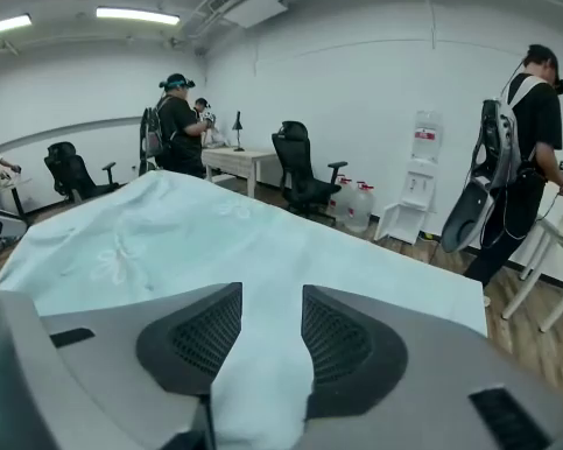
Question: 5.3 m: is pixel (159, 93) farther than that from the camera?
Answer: nope

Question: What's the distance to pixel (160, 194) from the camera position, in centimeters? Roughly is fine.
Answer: Roughly 59 cm from the viewpoint.

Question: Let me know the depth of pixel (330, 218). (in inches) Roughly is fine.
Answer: It's about 80 in away.

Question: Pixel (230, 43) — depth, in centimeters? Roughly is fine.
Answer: About 226 cm.

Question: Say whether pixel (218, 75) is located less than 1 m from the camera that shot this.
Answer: nope

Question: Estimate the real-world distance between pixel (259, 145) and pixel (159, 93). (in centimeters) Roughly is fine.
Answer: Just about 250 cm.

